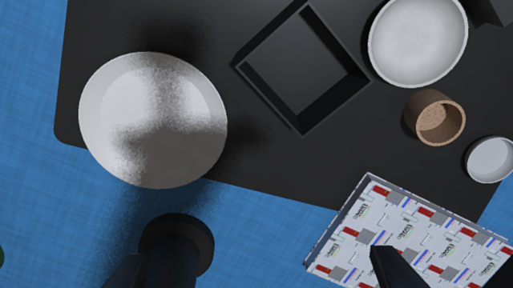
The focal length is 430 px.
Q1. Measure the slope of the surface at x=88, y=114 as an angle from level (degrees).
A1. 33 deg

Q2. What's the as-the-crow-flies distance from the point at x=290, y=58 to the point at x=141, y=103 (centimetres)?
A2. 16.1 cm

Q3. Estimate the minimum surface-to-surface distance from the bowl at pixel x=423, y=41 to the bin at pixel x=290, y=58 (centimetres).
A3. 0.9 cm

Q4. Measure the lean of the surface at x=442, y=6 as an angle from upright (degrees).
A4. 44 deg

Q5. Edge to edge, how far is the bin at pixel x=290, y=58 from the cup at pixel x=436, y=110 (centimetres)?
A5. 6.7 cm

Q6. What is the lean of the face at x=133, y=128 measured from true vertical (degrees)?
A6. 90 deg

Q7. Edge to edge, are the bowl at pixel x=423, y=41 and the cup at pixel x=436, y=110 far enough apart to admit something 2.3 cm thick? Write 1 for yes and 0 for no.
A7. 0

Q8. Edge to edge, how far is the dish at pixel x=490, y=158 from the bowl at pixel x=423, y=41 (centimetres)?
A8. 9.6 cm

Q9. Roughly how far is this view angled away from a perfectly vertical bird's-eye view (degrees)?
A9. 24 deg

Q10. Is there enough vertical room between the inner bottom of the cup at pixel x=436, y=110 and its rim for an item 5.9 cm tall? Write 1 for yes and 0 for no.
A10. 0

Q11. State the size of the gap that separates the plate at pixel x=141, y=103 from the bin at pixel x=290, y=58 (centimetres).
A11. 3.6 cm

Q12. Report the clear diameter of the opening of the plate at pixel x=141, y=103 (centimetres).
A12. 15.1 cm

